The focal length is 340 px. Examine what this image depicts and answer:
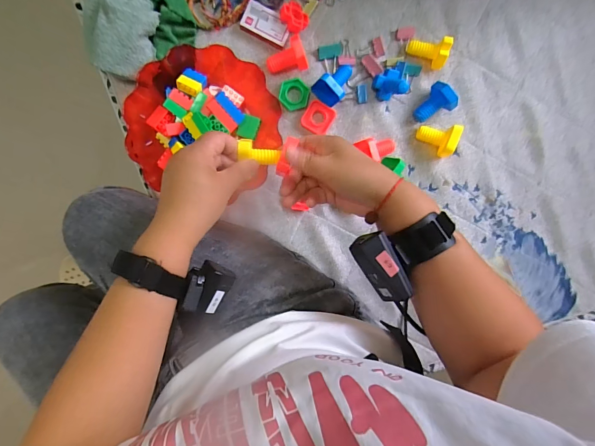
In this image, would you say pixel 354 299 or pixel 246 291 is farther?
pixel 354 299

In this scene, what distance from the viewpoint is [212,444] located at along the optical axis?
178 mm

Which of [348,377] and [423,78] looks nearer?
[348,377]

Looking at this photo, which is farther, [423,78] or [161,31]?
[423,78]

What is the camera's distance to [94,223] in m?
0.393

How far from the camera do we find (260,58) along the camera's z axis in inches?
19.19

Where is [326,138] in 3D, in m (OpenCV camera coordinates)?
(0.031, -0.092, 0.373)

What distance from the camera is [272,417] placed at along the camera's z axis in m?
0.181

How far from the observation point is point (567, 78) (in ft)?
1.785

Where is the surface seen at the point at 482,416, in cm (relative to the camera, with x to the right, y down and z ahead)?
(8.1, 8.6, 15.8)

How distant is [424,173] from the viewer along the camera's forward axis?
0.547 m

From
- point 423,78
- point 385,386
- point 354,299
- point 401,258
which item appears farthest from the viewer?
point 423,78

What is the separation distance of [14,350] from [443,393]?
523mm

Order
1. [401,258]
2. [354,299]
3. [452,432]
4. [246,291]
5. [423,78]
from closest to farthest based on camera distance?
[452,432] → [401,258] → [246,291] → [354,299] → [423,78]

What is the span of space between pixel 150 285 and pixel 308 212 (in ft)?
0.977

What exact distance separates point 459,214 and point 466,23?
0.915 ft

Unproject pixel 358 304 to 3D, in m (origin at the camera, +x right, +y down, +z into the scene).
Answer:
(0.076, 0.104, 0.441)

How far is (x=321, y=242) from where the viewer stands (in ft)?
1.730

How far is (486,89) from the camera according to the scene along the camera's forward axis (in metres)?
0.535

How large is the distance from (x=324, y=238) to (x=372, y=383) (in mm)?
346

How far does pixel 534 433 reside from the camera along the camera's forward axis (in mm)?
147

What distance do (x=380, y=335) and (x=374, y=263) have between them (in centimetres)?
9.3

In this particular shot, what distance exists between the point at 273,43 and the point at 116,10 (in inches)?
8.04
